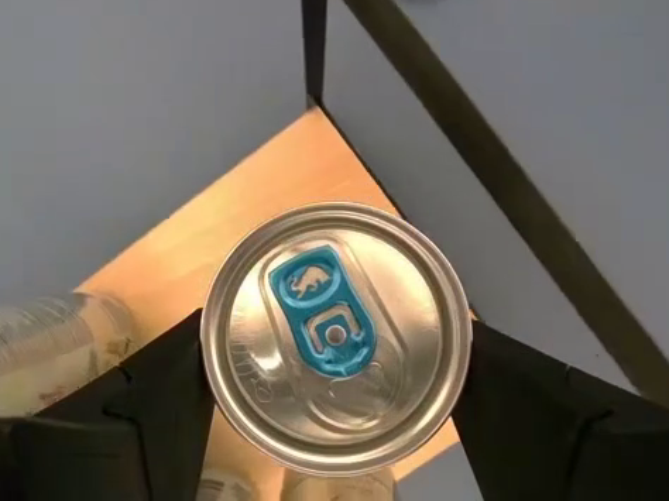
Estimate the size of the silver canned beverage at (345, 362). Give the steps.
Actual size ≈ 5.2 cm
Opposite edges: (289, 212), (384, 464)
Size in pixels = √((384 − 289)² + (464 − 212)²) = 269 px
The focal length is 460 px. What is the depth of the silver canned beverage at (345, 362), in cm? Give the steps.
Distance = focal length × actual size / size in pixels = 460 × 5.2 / 269 = 8.9 cm
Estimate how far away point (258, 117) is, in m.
0.33
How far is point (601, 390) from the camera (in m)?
0.07
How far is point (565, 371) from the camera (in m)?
0.07
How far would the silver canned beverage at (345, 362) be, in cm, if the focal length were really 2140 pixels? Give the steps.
Distance = focal length × actual size / size in pixels = 2140 × 5.2 / 269 = 41.4 cm
